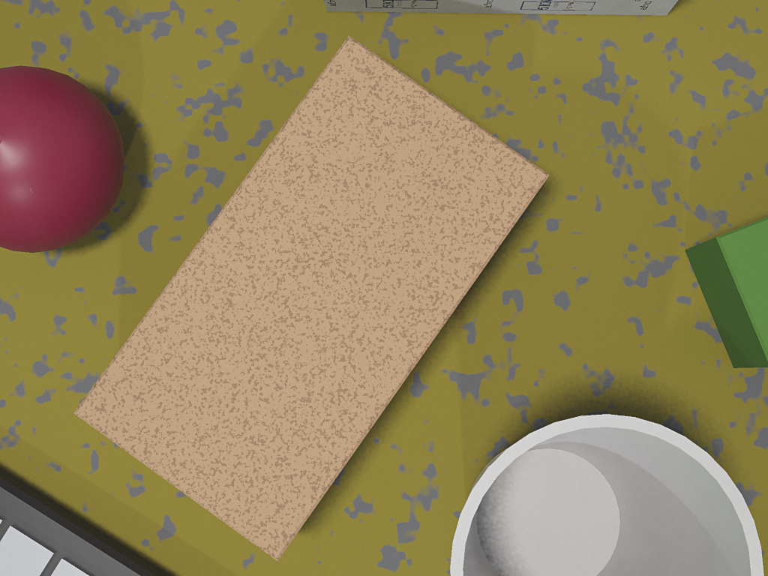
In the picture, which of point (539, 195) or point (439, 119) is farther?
point (539, 195)

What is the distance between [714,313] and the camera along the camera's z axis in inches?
13.75

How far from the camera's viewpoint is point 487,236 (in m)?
0.302

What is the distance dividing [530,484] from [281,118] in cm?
14.6

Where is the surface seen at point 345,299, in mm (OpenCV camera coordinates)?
(-11, 3, 301)

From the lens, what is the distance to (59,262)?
354 millimetres

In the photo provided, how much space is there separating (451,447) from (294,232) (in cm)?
9.5

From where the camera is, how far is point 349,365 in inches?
11.79

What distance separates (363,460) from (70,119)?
0.140 meters

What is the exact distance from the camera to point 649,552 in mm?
316

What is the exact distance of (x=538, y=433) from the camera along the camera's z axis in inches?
10.09

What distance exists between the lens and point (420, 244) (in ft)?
0.992

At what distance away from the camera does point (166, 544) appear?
1.137ft

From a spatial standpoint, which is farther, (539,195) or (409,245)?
(539,195)

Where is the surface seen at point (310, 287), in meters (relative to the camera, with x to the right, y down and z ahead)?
(-0.021, 0.000, 0.301)

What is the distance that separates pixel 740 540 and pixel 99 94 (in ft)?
0.798

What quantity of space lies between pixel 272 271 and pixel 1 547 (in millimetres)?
124

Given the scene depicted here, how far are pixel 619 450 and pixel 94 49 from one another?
21.5 centimetres

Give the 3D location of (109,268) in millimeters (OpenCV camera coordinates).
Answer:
(-91, -6, 354)

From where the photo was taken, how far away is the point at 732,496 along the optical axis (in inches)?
10.05
